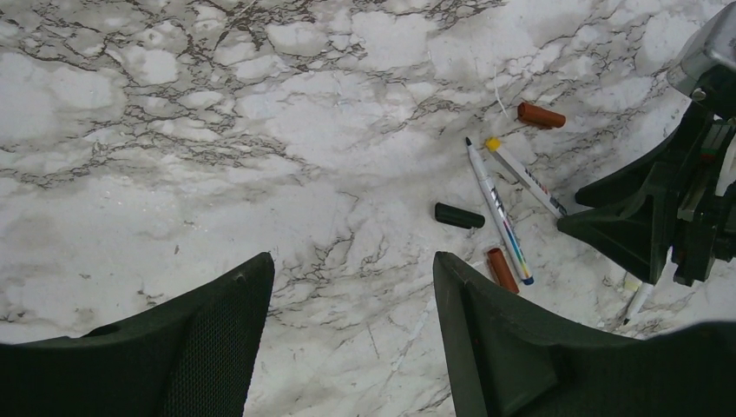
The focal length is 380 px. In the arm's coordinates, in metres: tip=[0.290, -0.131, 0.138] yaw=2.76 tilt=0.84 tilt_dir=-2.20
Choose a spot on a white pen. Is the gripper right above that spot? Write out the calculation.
White pen: at (499, 216)
Where the gripper would land: (311, 227)
Error right in the picture ≈ 0.148 m
Error up in the picture ≈ 0.004 m
Picture right, in the arm's axes = (cos(yaw), sin(yaw)) = (cos(2.76), sin(2.76)) = (-0.928, 0.372)
Picture up, in the arm's axes = (-sin(yaw), cos(yaw)) = (-0.372, -0.928)
Move = error right × picture right + error up × picture up = 0.148 × (-0.928, 0.372) + 0.004 × (-0.372, -0.928) = (-0.139, 0.051) m
Goal = tip + move = (0.290, -0.131) + (-0.139, 0.051) = (0.151, -0.080) m
Length of the move = √((-0.139)² + 0.051²) = 0.148 m
Lined up (within 0.02 m)? 0.148 ≥ 0.02, so no
